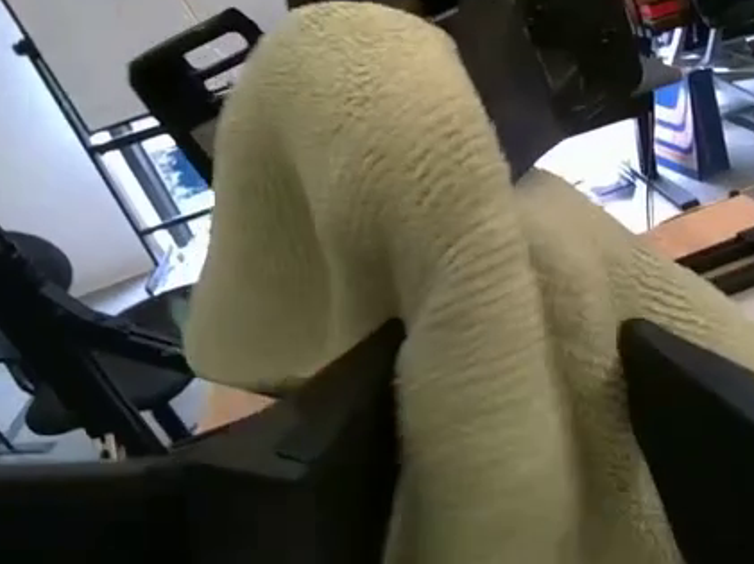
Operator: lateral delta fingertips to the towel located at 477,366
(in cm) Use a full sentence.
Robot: The TCP must translate sideways to align with the towel located at 477,366, by 0.9 centimetres left.
